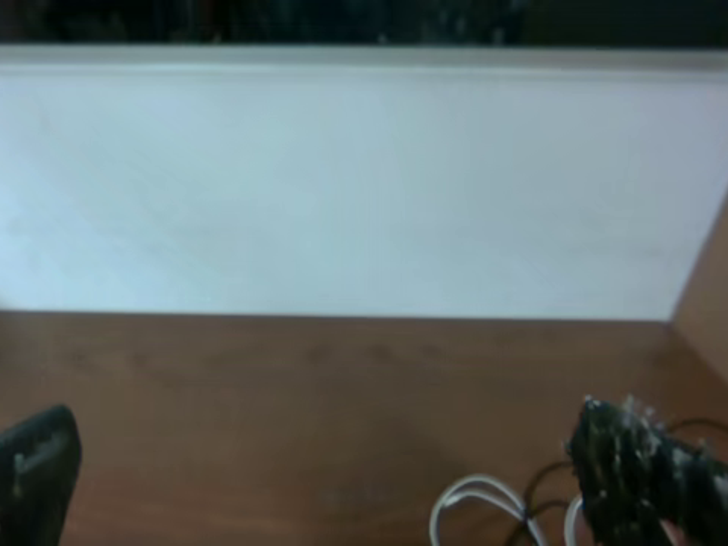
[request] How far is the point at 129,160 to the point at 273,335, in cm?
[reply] 30.7 cm.
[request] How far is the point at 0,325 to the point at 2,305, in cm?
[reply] 6.1 cm.
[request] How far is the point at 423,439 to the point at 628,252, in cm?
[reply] 42.0 cm.
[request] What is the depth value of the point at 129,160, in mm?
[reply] 612 mm.
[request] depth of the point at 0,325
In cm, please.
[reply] 66.9 cm.
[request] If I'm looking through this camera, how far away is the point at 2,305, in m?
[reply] 0.714 m.
